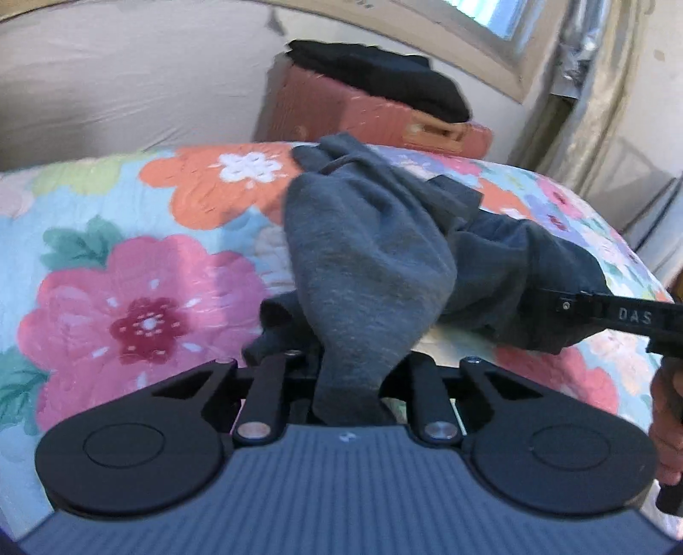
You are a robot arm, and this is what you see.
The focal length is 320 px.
The camera's distance to point (145,215) comes out to twenty-one centimetres.
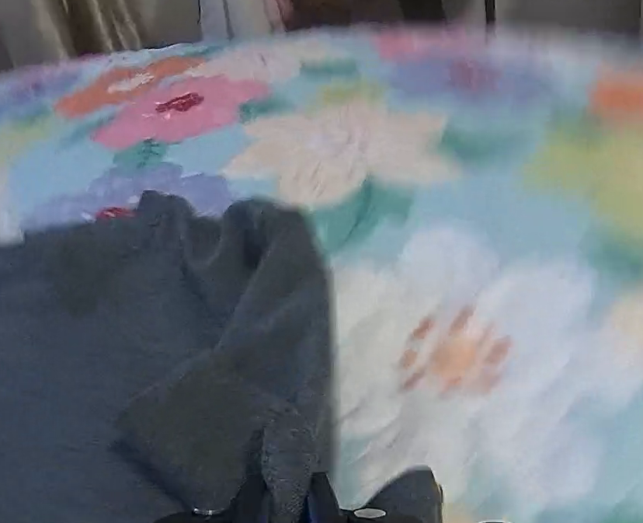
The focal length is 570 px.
The camera's distance to point (216,71) comes out to fifty-nine centimetres.
